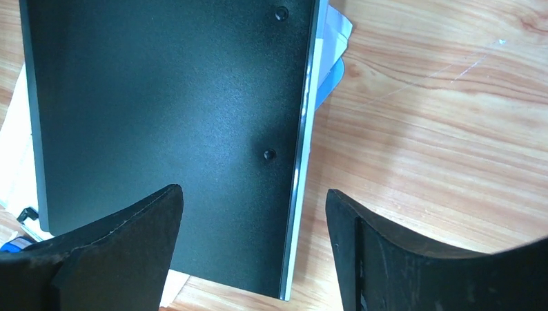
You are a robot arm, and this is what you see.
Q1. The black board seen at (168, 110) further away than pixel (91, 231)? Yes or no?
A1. Yes

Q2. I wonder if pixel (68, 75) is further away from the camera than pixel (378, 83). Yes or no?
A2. Yes

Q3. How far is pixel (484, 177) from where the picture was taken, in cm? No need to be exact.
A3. 19

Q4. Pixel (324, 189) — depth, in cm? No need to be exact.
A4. 22

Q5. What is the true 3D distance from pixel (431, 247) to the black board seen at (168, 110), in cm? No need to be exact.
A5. 19

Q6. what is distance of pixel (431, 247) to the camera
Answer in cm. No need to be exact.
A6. 7

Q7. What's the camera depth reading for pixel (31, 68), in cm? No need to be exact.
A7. 24

